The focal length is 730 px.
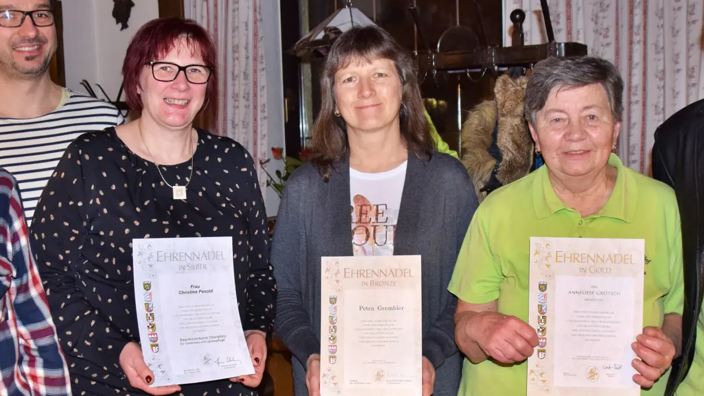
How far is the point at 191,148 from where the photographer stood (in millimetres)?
2010

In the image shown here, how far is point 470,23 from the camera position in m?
4.96

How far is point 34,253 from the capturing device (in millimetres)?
1817

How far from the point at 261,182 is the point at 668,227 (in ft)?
13.4

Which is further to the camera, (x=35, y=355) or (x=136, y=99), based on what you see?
(x=136, y=99)

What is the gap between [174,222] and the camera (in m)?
1.87

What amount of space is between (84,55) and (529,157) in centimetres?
442

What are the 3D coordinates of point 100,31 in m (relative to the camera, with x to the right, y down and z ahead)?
(-2.03, -1.34, 5.83)

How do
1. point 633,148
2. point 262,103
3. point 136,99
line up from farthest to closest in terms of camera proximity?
point 262,103
point 633,148
point 136,99

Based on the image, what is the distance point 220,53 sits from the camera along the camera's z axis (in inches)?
215

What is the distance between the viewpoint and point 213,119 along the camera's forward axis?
551cm

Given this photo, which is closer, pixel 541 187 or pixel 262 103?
pixel 541 187

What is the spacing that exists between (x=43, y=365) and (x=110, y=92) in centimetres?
448

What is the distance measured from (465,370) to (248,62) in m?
3.89

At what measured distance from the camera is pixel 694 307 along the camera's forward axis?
5.77 ft

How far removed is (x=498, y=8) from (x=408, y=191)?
325 centimetres

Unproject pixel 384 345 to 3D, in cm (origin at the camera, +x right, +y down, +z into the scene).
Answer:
(8, 36, 181)

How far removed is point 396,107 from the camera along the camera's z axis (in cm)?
201

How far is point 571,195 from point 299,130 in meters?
4.09

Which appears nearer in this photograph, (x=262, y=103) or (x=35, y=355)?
(x=35, y=355)

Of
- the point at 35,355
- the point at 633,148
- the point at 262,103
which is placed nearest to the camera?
the point at 35,355

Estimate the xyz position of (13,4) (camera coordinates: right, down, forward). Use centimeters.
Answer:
(-108, -62, 230)

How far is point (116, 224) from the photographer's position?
1.83 metres
